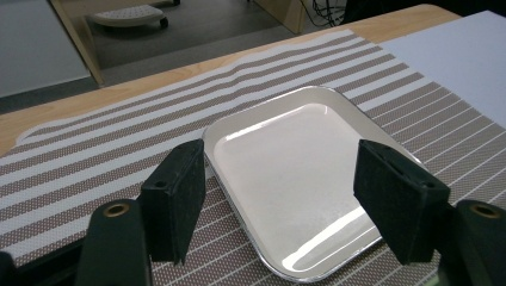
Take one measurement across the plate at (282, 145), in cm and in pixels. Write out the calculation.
Actual size: about 15.6 cm
Edge pixels: (275, 97), (361, 250)
Size in pixels = sqrt((361 - 275)^2 + (250 - 97)^2) = 176 px
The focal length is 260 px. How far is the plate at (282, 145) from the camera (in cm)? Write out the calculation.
Depth = focal length * actual size / size in pixels = 260 * 15.6 / 176 = 23.0 cm
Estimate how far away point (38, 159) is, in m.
0.228
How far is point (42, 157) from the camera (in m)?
0.228
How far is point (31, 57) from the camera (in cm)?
101.7
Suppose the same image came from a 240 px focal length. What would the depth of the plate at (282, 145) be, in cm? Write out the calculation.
Depth = focal length * actual size / size in pixels = 240 * 15.6 / 176 = 21.3 cm
